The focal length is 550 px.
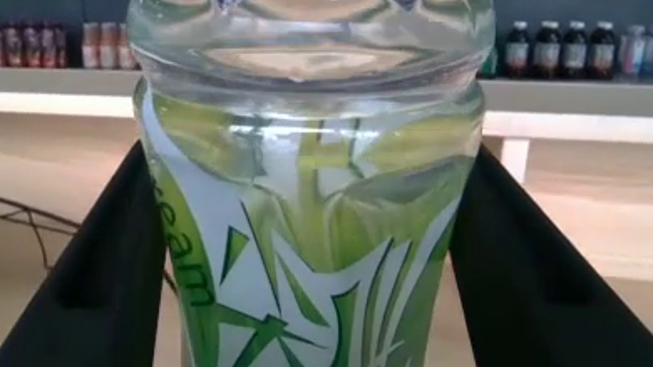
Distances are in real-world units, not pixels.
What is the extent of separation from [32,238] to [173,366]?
29.3cm

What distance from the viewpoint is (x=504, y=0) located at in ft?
6.145

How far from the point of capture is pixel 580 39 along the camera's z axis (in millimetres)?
1737

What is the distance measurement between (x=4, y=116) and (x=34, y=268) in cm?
19.3

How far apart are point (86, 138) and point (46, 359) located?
0.599 meters

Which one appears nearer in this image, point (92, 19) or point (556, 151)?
point (556, 151)

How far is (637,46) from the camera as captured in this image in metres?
1.691

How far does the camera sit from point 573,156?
0.513 meters

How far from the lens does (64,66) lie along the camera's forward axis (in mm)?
1894

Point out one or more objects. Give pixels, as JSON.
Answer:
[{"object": "bottle", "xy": [310, 196]}]

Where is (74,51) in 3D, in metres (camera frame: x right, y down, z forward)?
(-0.947, -0.498, 1.985)

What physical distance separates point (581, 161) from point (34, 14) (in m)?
2.038

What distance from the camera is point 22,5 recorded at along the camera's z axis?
1933mm

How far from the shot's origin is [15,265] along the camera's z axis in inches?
21.98

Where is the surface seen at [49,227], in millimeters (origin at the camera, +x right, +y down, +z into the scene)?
(-322, 51, 618)

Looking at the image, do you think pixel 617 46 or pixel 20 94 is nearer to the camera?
pixel 20 94

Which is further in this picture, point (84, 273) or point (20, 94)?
point (20, 94)

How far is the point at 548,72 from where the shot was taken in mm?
1757
